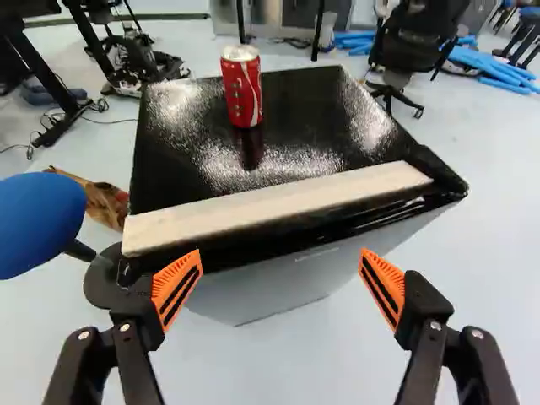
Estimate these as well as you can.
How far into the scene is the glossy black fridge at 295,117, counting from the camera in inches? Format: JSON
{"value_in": 15.0}
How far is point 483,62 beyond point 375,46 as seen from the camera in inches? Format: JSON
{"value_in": 26.6}
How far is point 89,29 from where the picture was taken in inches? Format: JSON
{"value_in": 58.0}
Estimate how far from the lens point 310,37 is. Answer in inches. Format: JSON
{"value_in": 98.3}
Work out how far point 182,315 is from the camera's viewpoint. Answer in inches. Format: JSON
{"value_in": 34.2}
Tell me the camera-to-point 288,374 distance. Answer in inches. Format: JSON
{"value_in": 30.7}
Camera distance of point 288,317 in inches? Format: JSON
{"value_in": 35.1}
